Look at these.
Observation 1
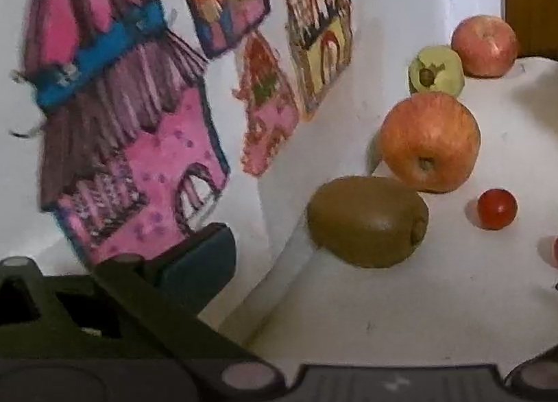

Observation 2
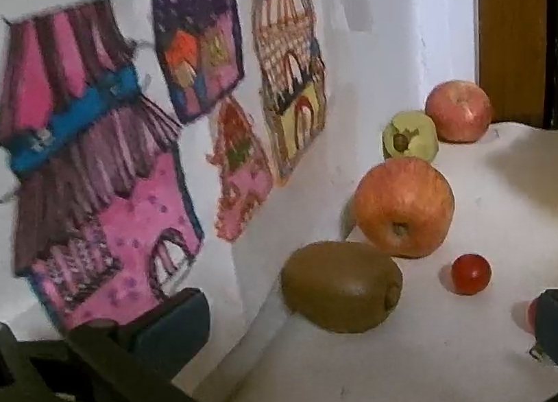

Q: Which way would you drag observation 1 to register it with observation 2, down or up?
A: Down
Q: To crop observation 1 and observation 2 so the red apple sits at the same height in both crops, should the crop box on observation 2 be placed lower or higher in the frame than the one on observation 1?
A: Lower
